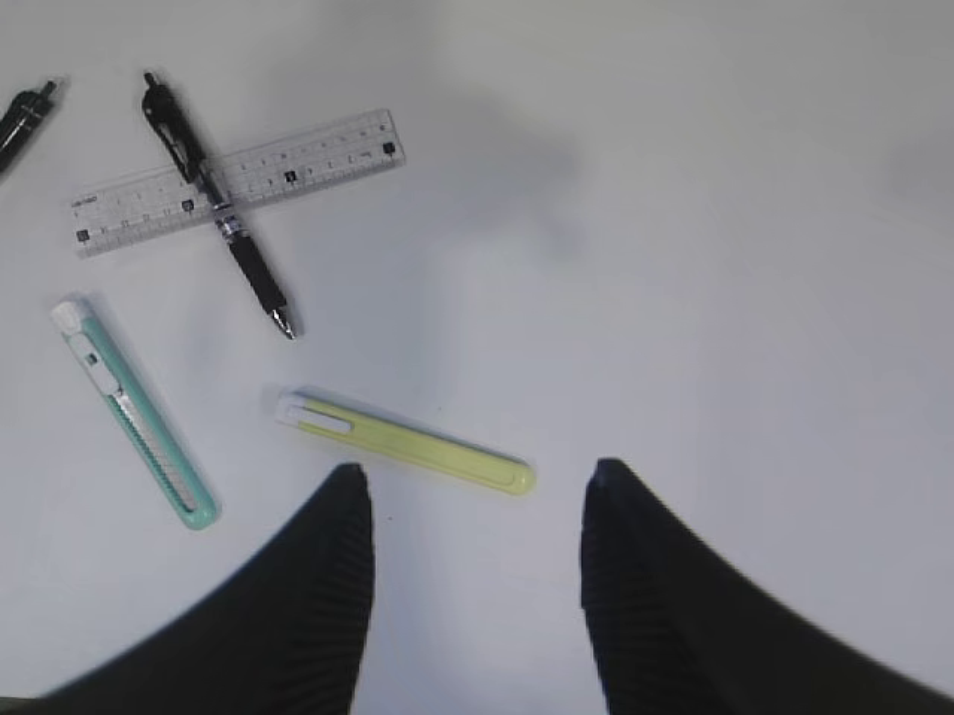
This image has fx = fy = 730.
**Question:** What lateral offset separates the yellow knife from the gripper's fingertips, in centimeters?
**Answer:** The arm's lateral step to align the jaws with the yellow knife is 3.0 cm to the left.

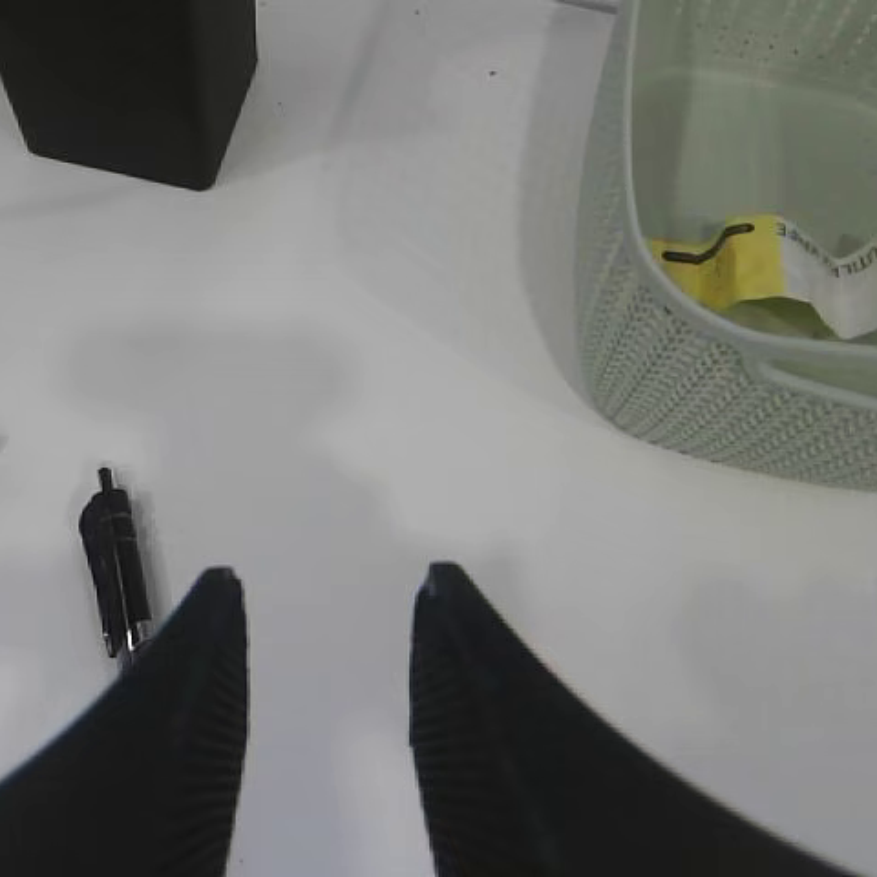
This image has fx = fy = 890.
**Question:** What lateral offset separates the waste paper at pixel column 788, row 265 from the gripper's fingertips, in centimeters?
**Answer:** The arm's lateral step to align the jaws with the waste paper at pixel column 788, row 265 is 15.6 cm to the right.

